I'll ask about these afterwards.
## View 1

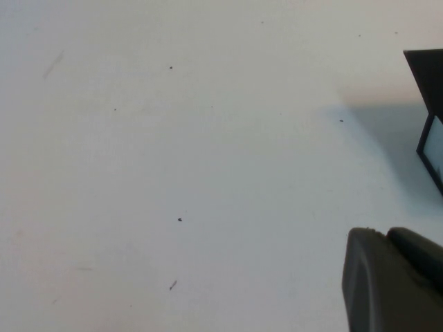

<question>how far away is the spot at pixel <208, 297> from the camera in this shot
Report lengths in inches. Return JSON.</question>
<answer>{"estimate_in": 10.6}</answer>
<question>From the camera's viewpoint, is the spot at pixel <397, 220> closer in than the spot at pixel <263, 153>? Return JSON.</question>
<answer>{"estimate": true}</answer>
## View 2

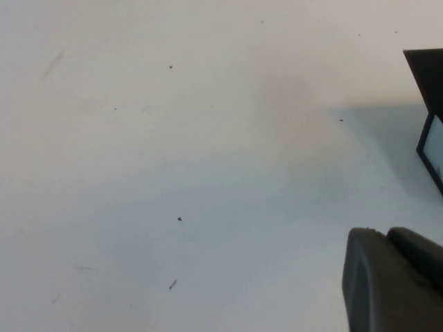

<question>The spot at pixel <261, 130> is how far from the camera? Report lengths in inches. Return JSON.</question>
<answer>{"estimate_in": 15.0}</answer>
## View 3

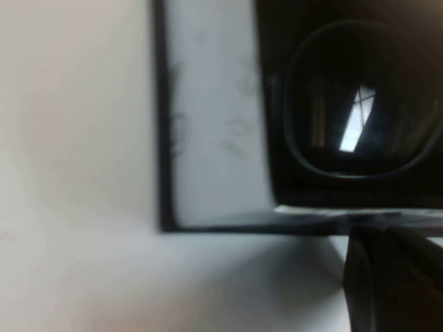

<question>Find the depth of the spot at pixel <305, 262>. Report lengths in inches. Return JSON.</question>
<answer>{"estimate_in": 5.3}</answer>
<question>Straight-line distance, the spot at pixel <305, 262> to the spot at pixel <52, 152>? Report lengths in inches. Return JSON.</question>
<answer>{"estimate_in": 3.3}</answer>
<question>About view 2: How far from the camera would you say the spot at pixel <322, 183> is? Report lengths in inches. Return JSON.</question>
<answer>{"estimate_in": 12.9}</answer>
